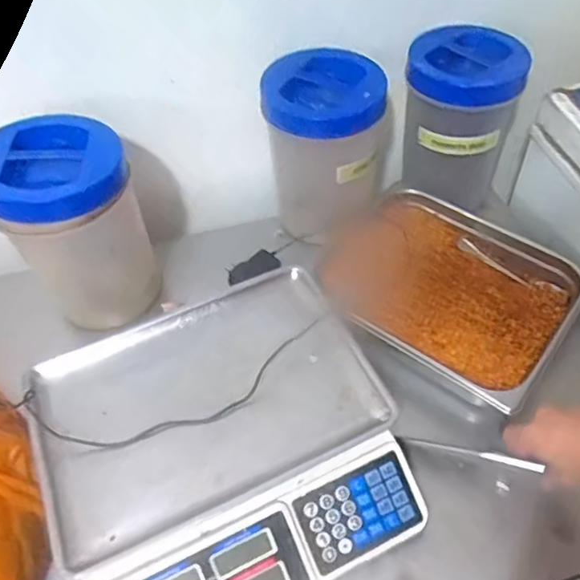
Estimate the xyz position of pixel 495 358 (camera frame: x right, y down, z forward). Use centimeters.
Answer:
(25.9, 8.6, 69.7)

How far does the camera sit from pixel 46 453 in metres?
0.56

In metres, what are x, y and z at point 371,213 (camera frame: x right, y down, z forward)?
(0.120, -0.111, 0.819)

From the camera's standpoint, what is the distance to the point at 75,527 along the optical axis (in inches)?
20.66

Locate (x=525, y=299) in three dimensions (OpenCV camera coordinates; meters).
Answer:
(0.322, 0.013, 0.755)

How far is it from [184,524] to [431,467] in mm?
277

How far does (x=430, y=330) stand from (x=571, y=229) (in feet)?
0.83

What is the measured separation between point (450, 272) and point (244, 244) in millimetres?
318

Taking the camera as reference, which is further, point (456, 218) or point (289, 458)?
point (456, 218)

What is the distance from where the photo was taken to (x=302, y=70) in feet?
2.41

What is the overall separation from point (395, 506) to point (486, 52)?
591mm

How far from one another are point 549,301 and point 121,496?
584 millimetres

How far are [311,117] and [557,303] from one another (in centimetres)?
41.3

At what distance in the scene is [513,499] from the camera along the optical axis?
604 millimetres

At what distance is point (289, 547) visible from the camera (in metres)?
0.54

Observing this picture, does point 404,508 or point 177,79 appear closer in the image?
point 404,508

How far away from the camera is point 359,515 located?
1.845 feet

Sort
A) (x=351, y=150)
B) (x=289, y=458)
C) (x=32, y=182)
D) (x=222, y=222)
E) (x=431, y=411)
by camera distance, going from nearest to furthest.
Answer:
(x=289, y=458) → (x=32, y=182) → (x=431, y=411) → (x=351, y=150) → (x=222, y=222)

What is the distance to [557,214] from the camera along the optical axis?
780 mm

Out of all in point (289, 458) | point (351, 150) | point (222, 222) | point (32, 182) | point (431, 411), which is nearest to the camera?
point (289, 458)

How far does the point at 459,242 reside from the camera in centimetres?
80.8

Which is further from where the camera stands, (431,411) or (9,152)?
(431,411)

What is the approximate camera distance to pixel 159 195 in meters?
0.87
